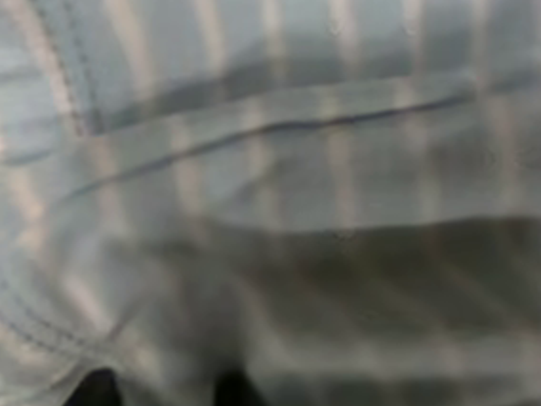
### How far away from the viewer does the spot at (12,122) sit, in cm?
7.9

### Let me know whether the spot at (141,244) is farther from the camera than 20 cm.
no

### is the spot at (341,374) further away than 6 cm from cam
yes

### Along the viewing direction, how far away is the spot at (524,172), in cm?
10.4

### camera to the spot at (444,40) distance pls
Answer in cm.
9.2

